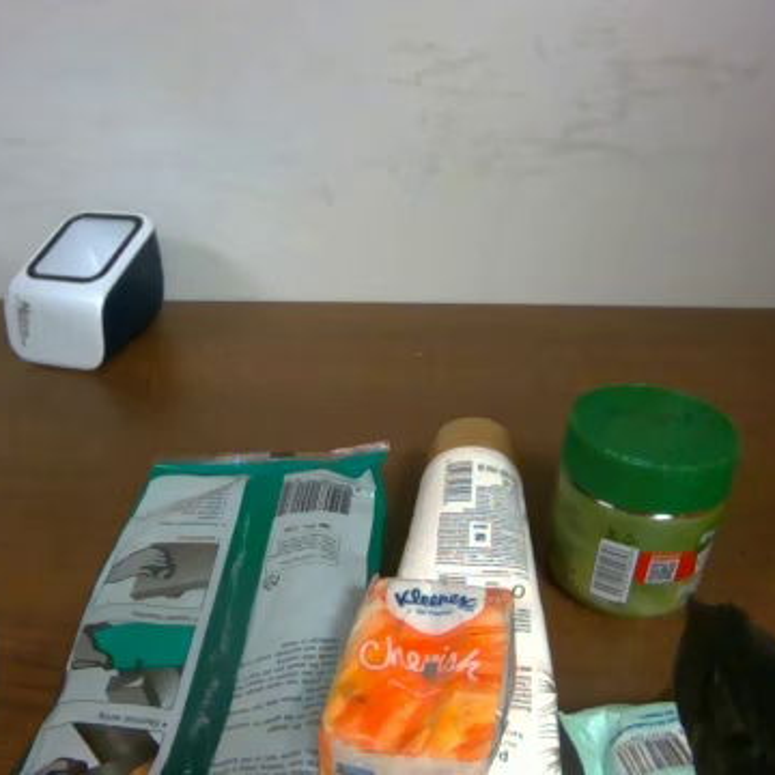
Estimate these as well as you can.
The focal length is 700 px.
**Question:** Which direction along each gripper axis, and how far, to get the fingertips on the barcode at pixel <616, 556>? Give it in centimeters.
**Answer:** Right by 12.6 cm, down by 11.4 cm, forward by 16.3 cm

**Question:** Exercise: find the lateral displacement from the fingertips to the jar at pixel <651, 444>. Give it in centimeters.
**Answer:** Right by 13.3 cm

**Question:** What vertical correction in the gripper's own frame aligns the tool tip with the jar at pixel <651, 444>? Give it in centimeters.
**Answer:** Down by 6.5 cm

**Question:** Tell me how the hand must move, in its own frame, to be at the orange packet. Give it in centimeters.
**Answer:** Right by 3.7 cm, down by 10.6 cm, forward by 9.5 cm

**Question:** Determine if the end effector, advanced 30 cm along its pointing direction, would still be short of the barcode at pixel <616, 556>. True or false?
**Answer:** False

